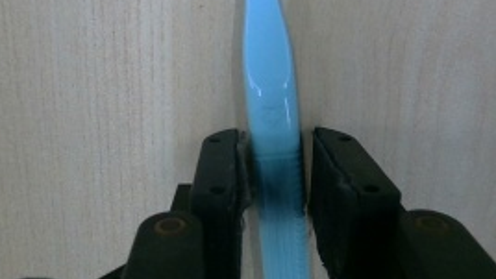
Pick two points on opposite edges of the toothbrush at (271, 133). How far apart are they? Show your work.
True size ≈ 1.1 cm
Edge pixels: (250, 135), (298, 131)
Size in pixels = √((298 − 250)² + (135 − 131)²) = 48 px
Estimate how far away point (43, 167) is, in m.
0.11
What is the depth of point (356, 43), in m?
0.10
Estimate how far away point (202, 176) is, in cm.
7.5
